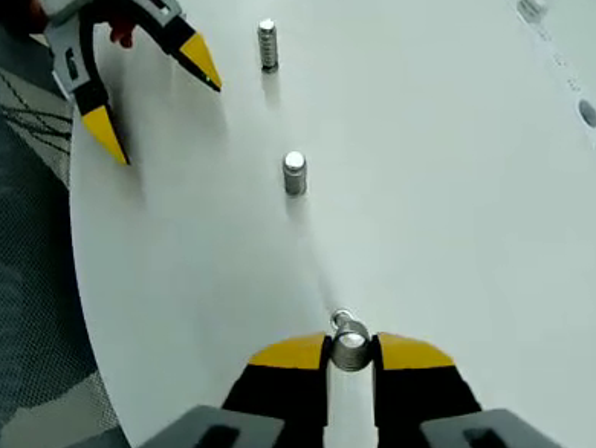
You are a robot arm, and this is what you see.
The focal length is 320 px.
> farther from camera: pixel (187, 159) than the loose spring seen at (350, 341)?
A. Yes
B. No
A
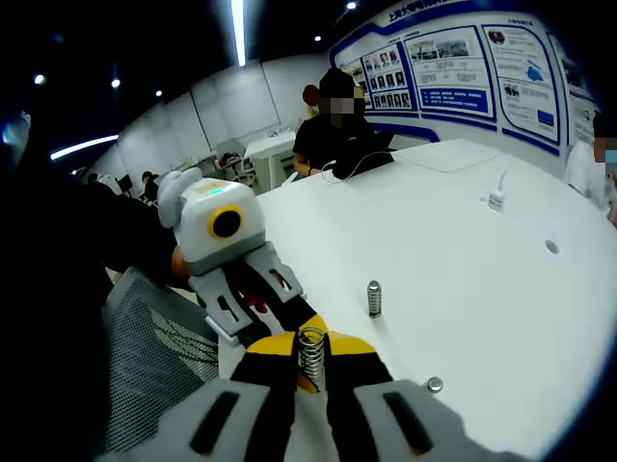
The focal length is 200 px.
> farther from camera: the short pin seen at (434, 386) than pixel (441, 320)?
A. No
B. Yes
A
